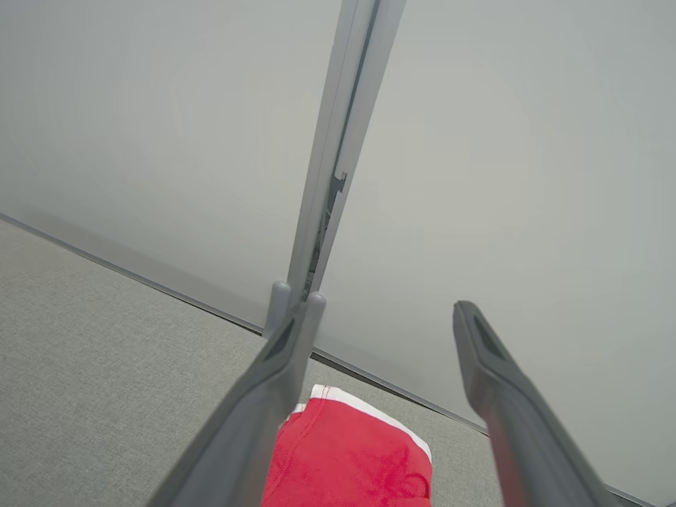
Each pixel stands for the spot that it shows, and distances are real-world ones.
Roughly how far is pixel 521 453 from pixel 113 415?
368 mm

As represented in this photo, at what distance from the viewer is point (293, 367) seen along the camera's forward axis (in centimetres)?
8.5

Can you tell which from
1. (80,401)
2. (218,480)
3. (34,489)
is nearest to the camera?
(218,480)

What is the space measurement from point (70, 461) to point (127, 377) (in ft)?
0.278

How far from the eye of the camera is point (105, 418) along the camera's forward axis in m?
0.315

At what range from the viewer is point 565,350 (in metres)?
0.532

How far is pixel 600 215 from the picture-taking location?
42.1 centimetres

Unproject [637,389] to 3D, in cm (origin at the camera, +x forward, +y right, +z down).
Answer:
(51.0, 50.6, 22.9)

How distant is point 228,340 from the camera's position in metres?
0.426

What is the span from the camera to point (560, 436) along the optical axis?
0.056m

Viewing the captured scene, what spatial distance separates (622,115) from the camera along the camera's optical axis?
0.371m

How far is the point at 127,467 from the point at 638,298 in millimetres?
644

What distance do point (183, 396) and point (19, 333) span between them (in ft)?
0.559

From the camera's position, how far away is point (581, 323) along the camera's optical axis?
502mm

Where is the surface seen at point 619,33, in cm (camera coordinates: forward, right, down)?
(34.3, 29.6, -23.5)

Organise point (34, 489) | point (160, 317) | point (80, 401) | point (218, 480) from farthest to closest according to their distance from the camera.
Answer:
point (160, 317)
point (80, 401)
point (34, 489)
point (218, 480)

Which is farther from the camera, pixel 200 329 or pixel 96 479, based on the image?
pixel 200 329

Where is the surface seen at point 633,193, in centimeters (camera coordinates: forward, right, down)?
(40.4, 37.4, -7.8)

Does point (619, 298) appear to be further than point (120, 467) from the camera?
Yes

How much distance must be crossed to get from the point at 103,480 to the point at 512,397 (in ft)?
1.116

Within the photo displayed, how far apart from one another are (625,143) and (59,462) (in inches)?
25.46

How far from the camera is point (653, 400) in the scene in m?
0.505
